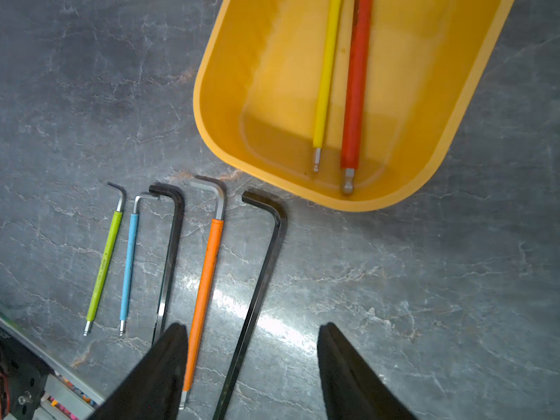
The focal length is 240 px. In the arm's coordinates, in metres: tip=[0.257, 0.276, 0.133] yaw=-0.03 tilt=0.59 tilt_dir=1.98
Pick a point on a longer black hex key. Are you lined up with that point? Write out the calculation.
Longer black hex key: at (259, 284)
Spot straight below the gripper: (286, 274)
Error right in the image ~ -0.023 m
Error up in the image ~ -0.008 m
Image right, in the arm's axes = (cos(yaw), sin(yaw)) = (cos(-0.03), sin(-0.03)) = (1.000, -0.030)
Image up, in the arm's axes = (-sin(yaw), cos(yaw)) = (0.030, 1.000)
Move = error right * image right + error up * image up = -0.023 * (1.000, -0.030) + (-0.008) * (0.030, 1.000) = (-0.023, -0.007) m
Target = tip + move = (0.257, 0.276) + (-0.023, -0.007) = (0.234, 0.269) m
Length of the move = sqrt((-0.023)**2 + (-0.007)**2) = 0.024 m
Lined up (within 0.02 m)? 0.024 >= 0.02, so no
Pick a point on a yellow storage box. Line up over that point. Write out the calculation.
Yellow storage box: at (221, 109)
Spot straight below the gripper: (286, 274)
Error right in the image ~ -0.048 m
Error up in the image ~ 0.132 m
Image right, in the arm's axes = (cos(yaw), sin(yaw)) = (cos(-0.03), sin(-0.03)) = (1.000, -0.030)
Image up, in the arm's axes = (-sin(yaw), cos(yaw)) = (0.030, 1.000)
Move = error right * image right + error up * image up = -0.048 * (1.000, -0.030) + 0.132 * (0.030, 1.000) = (-0.044, 0.133) m
Target = tip + move = (0.257, 0.276) + (-0.044, 0.133) = (0.213, 0.409) m
Length of the move = sqrt((-0.044)**2 + 0.133**2) = 0.140 m
Lined up to begin with (within 0.02 m)? 0.140 >= 0.02, so no
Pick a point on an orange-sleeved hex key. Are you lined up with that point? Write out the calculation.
Orange-sleeved hex key: at (206, 284)
Spot straight below the gripper: (286, 274)
Error right in the image ~ -0.075 m
Error up in the image ~ -0.011 m
Image right, in the arm's axes = (cos(yaw), sin(yaw)) = (cos(-0.03), sin(-0.03)) = (1.000, -0.030)
Image up, in the arm's axes = (-sin(yaw), cos(yaw)) = (0.030, 1.000)
Move = error right * image right + error up * image up = -0.075 * (1.000, -0.030) + (-0.011) * (0.030, 1.000) = (-0.075, -0.009) m
Target = tip + move = (0.257, 0.276) + (-0.075, -0.009) = (0.182, 0.267) m
Length of the move = sqrt((-0.075)**2 + (-0.009)**2) = 0.076 m
Lined up (within 0.02 m)? 0.076 >= 0.02, so no
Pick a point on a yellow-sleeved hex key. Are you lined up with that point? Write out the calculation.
Yellow-sleeved hex key: at (324, 91)
Spot straight below the gripper: (286, 274)
Error right in the image ~ 0.035 m
Error up in the image ~ 0.150 m
Image right, in the arm's axes = (cos(yaw), sin(yaw)) = (cos(-0.03), sin(-0.03)) = (1.000, -0.030)
Image up, in the arm's axes = (-sin(yaw), cos(yaw)) = (0.030, 1.000)
Move = error right * image right + error up * image up = 0.035 * (1.000, -0.030) + 0.150 * (0.030, 1.000) = (0.040, 0.149) m
Target = tip + move = (0.257, 0.276) + (0.040, 0.149) = (0.297, 0.425) m
Length of the move = sqrt(0.040**2 + 0.149**2) = 0.154 m
Lined up (within 0.02 m)? 0.154 >= 0.02, so no
